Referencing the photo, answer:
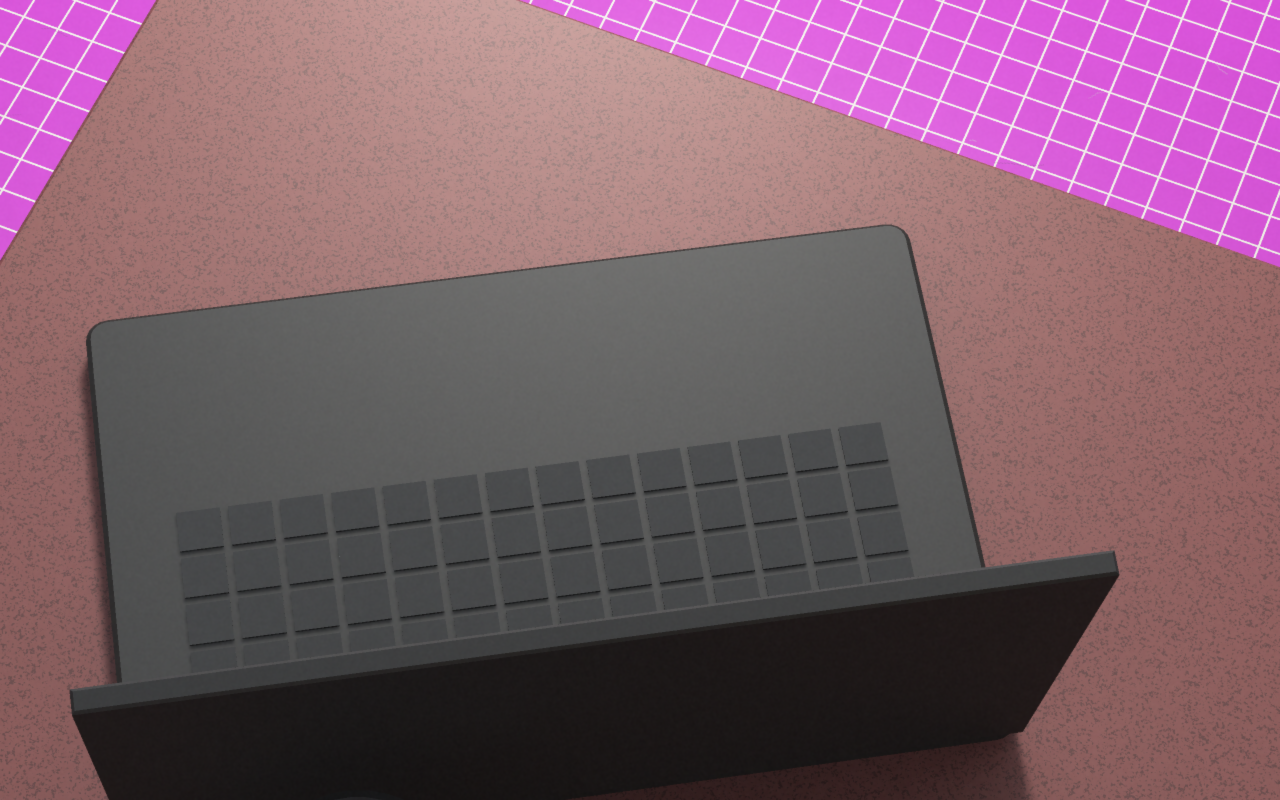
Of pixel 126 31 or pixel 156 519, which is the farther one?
pixel 126 31

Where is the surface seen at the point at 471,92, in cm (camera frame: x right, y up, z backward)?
(-6.7, 12.2, -136.7)

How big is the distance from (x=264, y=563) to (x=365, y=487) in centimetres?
4.8

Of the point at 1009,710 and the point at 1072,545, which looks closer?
the point at 1009,710

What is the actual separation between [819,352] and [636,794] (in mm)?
189

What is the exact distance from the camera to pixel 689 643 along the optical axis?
3.421 feet

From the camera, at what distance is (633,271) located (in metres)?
1.314

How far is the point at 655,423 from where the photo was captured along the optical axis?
128.1 centimetres

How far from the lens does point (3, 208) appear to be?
212.8 centimetres

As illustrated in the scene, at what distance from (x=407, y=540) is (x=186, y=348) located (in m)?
0.118

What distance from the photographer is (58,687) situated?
4.057 ft

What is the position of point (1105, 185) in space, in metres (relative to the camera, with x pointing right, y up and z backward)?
(0.292, 0.134, -2.153)

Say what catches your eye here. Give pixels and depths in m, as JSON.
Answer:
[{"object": "laptop", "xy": [553, 515], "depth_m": 1.260}]

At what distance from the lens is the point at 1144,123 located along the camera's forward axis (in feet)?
7.141

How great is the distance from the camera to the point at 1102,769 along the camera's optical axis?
1.229 metres

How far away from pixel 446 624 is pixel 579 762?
0.316ft

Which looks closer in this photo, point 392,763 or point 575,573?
point 392,763

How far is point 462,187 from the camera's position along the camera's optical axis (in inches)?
52.96
